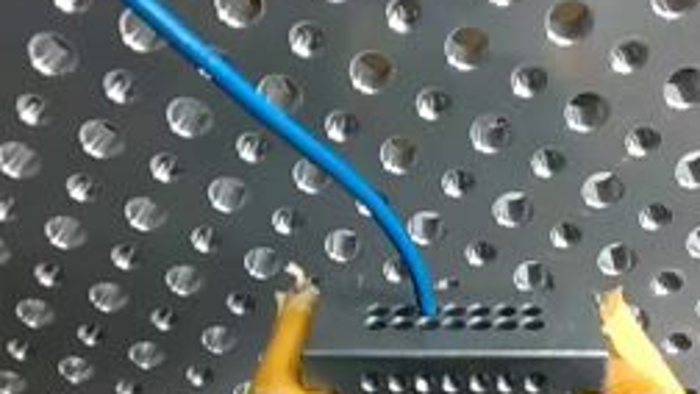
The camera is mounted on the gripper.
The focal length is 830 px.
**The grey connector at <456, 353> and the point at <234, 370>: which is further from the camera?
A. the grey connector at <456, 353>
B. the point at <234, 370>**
B. the point at <234, 370>

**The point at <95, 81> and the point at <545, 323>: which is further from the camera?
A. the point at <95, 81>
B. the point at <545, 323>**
A. the point at <95, 81>

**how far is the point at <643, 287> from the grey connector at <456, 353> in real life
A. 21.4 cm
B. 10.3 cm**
B. 10.3 cm

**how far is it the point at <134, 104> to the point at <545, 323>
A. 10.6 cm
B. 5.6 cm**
A. 10.6 cm

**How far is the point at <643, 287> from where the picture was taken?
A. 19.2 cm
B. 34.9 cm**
A. 19.2 cm

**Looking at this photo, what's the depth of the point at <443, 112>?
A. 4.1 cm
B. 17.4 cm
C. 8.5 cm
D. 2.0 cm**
B. 17.4 cm

